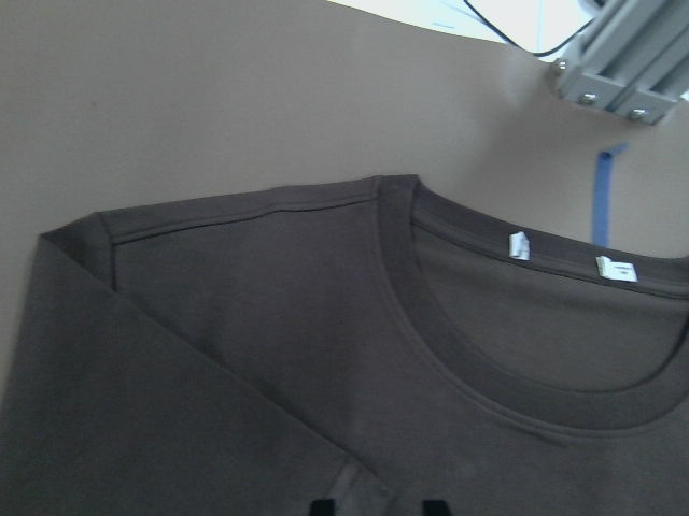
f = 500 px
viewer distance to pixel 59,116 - 24.9 centimetres
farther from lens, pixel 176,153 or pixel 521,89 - pixel 521,89
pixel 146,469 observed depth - 19.7 centimetres
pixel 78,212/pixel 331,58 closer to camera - pixel 78,212
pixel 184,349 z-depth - 21.6 centimetres
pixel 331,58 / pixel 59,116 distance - 14.8 centimetres
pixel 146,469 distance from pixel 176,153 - 14.7 centimetres
